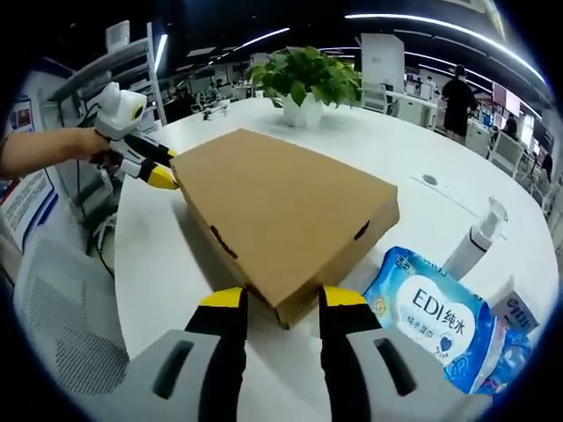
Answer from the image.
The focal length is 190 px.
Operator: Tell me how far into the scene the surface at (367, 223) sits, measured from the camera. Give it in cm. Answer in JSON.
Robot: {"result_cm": 11.9}
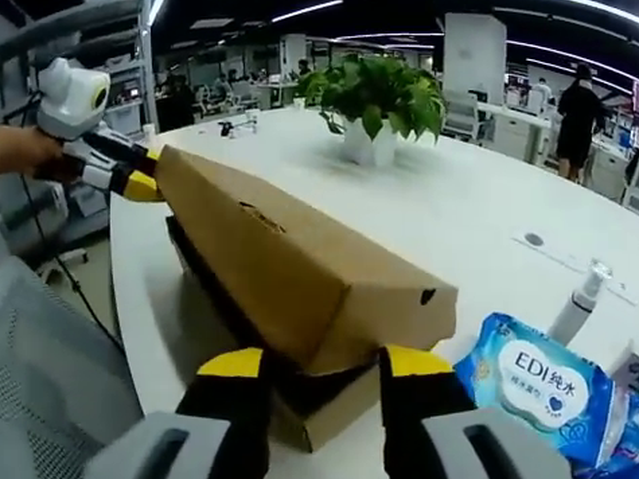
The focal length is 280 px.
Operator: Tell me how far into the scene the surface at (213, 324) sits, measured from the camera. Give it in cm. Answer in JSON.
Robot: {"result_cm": 29.0}
